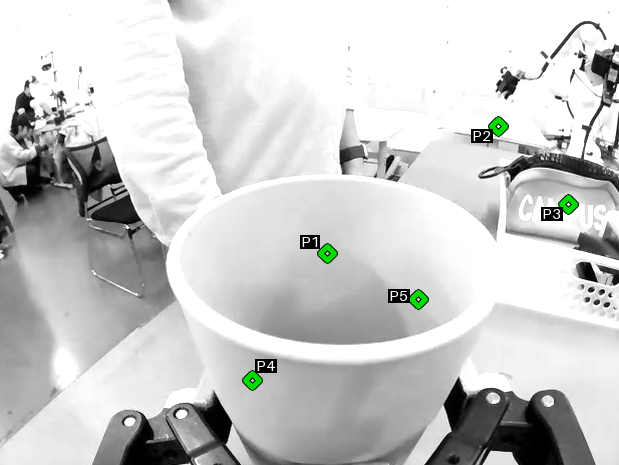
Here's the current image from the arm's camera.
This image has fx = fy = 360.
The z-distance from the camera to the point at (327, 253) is 129 mm.
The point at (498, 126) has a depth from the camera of 1806 mm.
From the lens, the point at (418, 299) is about 119 mm away.
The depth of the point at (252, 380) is 68 mm.
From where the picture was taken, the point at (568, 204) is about 421 mm away.
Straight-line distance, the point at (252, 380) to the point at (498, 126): 2140 mm.
